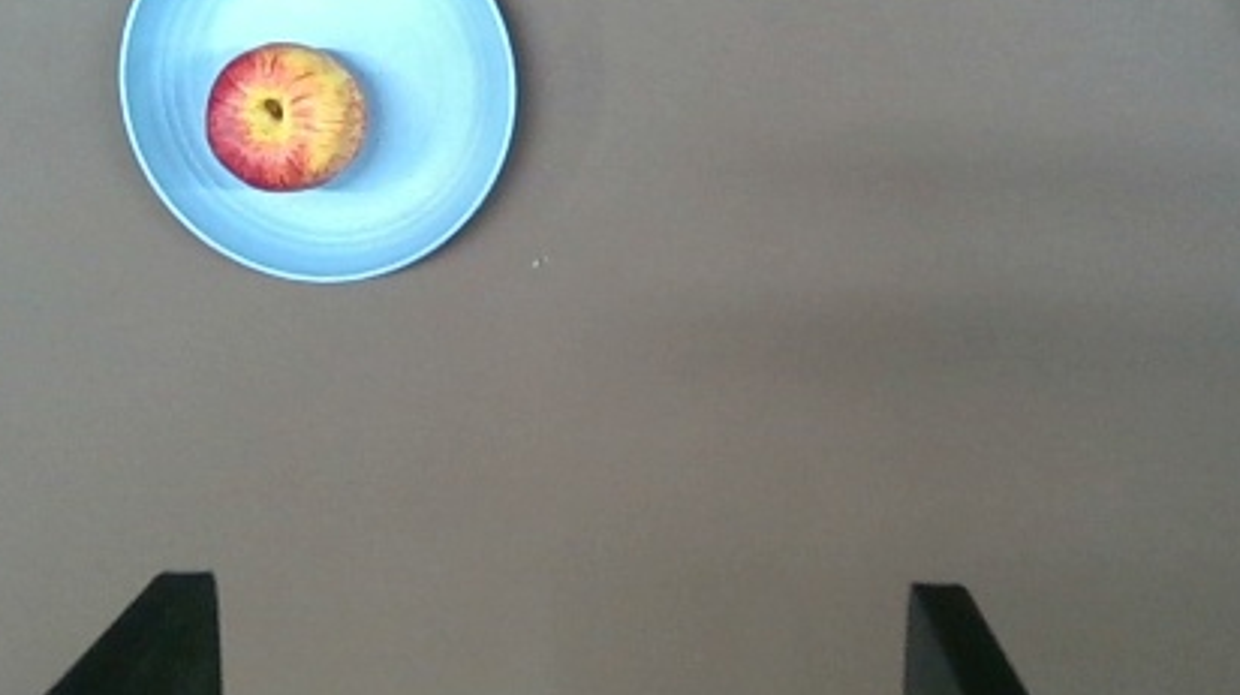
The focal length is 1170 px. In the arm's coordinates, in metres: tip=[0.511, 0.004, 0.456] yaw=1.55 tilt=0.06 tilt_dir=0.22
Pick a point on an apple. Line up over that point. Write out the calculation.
Apple: pixel (284, 112)
Going straight down, the gripper lands at: (608, 203)
Offset right in the image ≈ -0.150 m
Offset up in the image ≈ 0.055 m
Image right, in the arm's axes = (cos(yaw), sin(yaw)) = (cos(1.55), sin(1.55)) = (0.021, 1.000)
Image up, in the arm's axes = (-sin(yaw), cos(yaw)) = (-1.000, 0.021)
Move = offset right · image right + offset up · image up = -0.150 · (0.021, 1.000) + 0.055 · (-1.000, 0.021) = (-0.058, -0.149) m
Goal = tip + move = (0.511, 0.004) + (-0.058, -0.149) = (0.453, -0.145) m
Distance to move = √((-0.058)² + (-0.149)²) = 0.160 m
Already lined up (within 0.02 m)? 0.160 ≥ 0.02, so no
